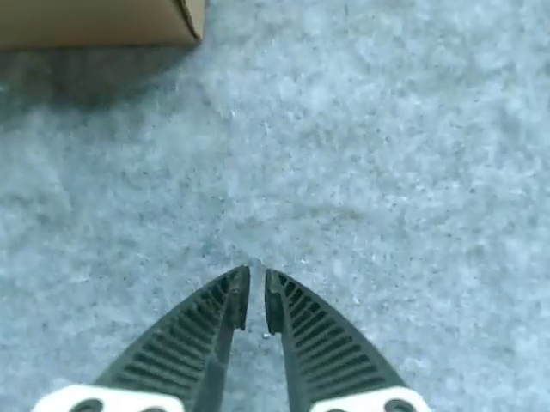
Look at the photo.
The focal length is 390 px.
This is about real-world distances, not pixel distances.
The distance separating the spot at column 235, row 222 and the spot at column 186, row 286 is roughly 2.8 cm.
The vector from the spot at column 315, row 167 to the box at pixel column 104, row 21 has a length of 8.8 cm.
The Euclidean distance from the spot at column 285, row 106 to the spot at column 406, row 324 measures 8.6 cm.
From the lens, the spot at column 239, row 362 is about 13.0 cm away.
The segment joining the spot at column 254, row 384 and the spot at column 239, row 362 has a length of 0.9 cm.
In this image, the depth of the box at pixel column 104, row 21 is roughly 13.3 cm.
